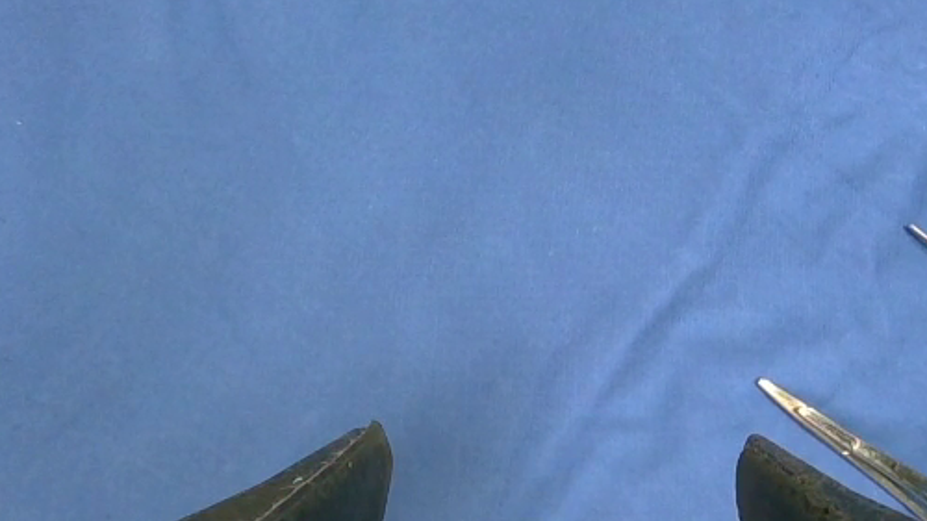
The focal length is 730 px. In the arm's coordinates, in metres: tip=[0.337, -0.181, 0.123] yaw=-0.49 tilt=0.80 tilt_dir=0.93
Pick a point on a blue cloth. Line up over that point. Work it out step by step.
Blue cloth: at (499, 186)
Where the gripper would land: (519, 388)
Gap right in the image: about -0.006 m
Gap up in the image: about 0.069 m
Image right, in the arm's axes = (cos(yaw), sin(yaw)) = (cos(-0.49), sin(-0.49)) = (0.882, -0.471)
Image up, in the arm's axes = (-sin(yaw), cos(yaw)) = (0.471, 0.882)
Move = gap right * image right + gap up * image up = -0.006 * (0.882, -0.471) + 0.069 * (0.471, 0.882) = (0.027, 0.064) m
Goal = tip + move = (0.337, -0.181) + (0.027, 0.064) = (0.364, -0.117) m
Length of the move = sqrt(0.027^2 + 0.064^2) = 0.069 m
Lined up before moving (within 0.02 m)? 0.069 >= 0.02, so no
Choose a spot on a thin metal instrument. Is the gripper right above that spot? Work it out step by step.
Thin metal instrument: at (924, 497)
Where the gripper would land: (519, 388)
Gap right in the image: about 0.151 m
Gap up in the image: about -0.043 m
Image right, in the arm's axes = (cos(yaw), sin(yaw)) = (cos(-0.49), sin(-0.49)) = (0.882, -0.471)
Image up, in the arm's axes = (-sin(yaw), cos(yaw)) = (0.471, 0.882)
Move = gap right * image right + gap up * image up = 0.151 * (0.882, -0.471) + (-0.043) * (0.471, 0.882) = (0.113, -0.109) m
Goal = tip + move = (0.337, -0.181) + (0.113, -0.109) = (0.450, -0.290) m
Length of the move = sqrt(0.113^2 + (-0.109)^2) = 0.157 m
Lined up (within 0.02 m)? 0.157 >= 0.02, so no
